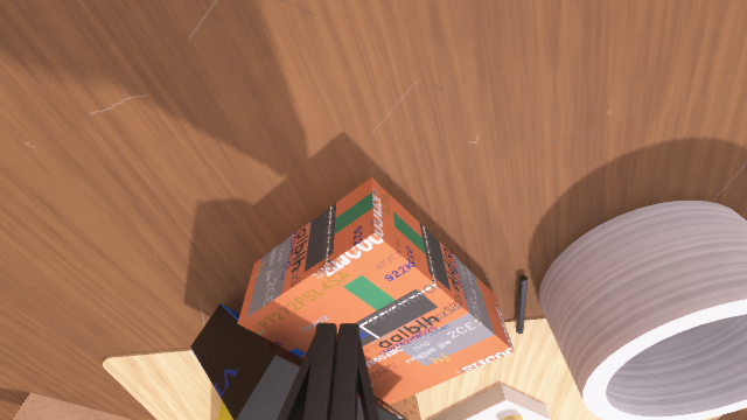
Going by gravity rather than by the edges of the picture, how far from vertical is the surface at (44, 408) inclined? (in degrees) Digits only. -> 12
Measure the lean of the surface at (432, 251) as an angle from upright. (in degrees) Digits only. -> 0
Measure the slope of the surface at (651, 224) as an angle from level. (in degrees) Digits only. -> 90
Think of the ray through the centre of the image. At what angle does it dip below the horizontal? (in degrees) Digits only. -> 51
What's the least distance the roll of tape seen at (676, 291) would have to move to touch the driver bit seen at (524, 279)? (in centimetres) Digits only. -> 0.7
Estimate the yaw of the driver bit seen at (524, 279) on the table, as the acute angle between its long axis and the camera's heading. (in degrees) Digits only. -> 9
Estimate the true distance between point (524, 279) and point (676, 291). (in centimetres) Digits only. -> 5.9
